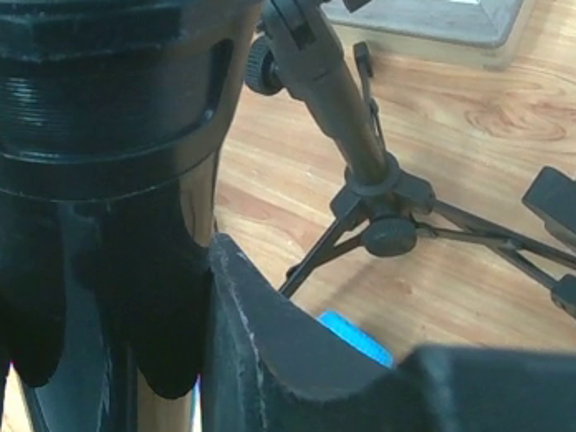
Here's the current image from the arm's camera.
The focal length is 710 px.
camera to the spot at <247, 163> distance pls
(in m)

0.427 m.

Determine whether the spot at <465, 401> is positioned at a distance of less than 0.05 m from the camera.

Yep.

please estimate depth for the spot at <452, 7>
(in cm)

39.4 cm.

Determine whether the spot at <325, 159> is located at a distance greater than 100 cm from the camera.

Nope.

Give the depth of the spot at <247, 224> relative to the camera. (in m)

0.411 m.

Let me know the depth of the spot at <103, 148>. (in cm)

8.4 cm.

